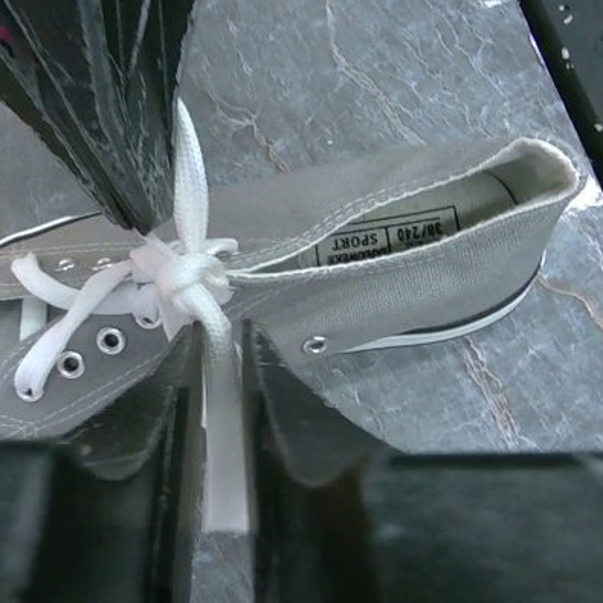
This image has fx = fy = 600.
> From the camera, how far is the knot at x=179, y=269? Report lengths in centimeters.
15.0 cm
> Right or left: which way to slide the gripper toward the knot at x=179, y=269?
left
